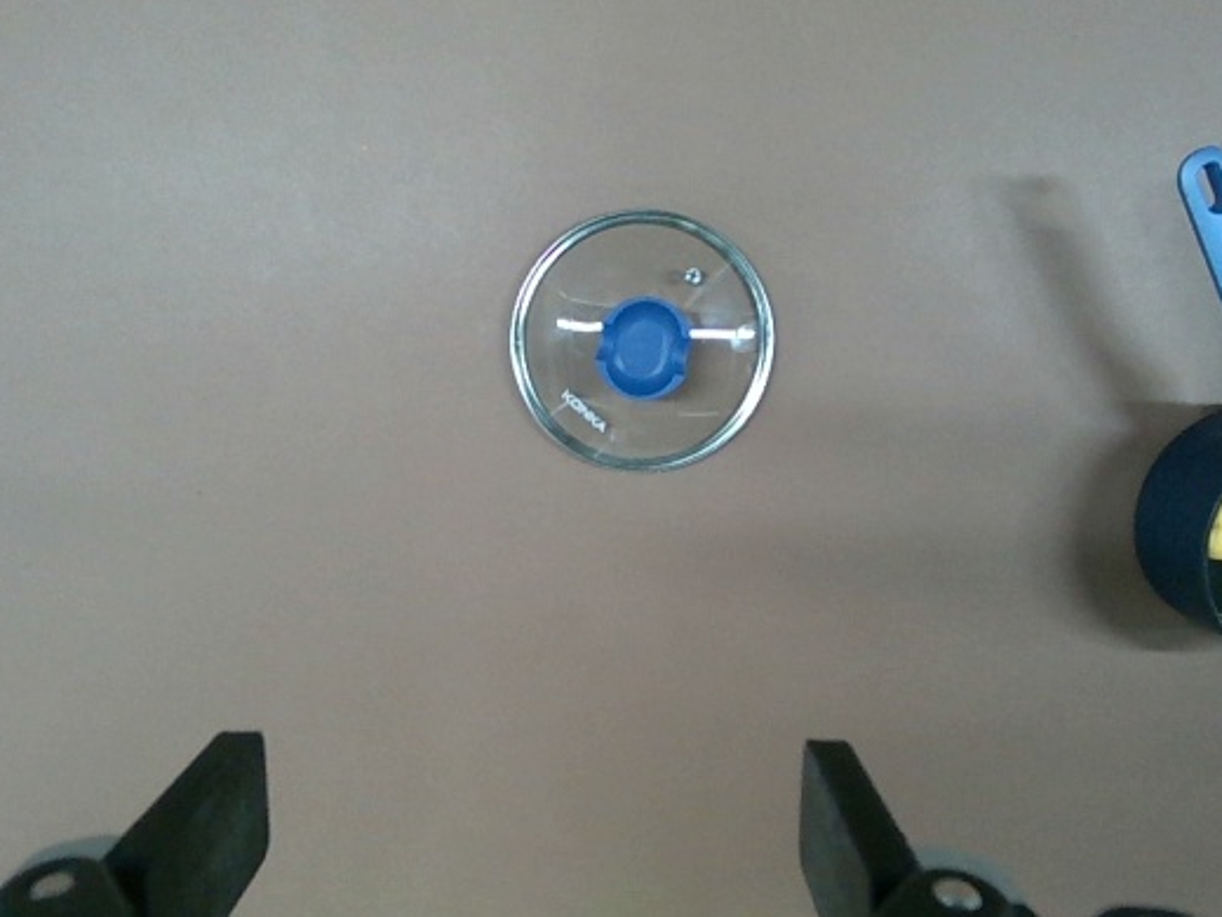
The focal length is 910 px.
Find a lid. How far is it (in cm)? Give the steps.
Location: (640, 318)
Opposite edges: (511, 340), (774, 340)
Apparent span = 774 - 511 = 263 px
Real span ≈ 17.4 cm
Distance from the camera = focal length × real span / apparent span = 910 × 17.4 / 263 = 60.2 cm
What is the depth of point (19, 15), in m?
0.575
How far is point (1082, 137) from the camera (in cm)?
58.3
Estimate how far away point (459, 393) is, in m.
0.612
